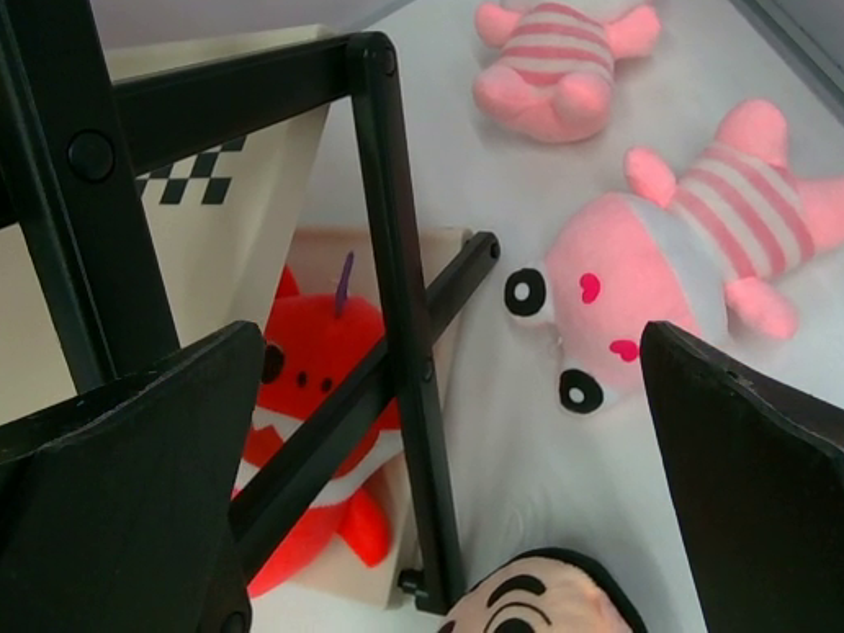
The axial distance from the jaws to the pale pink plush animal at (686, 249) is 0.139 m.
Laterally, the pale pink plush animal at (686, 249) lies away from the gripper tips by 0.122 m to the right.
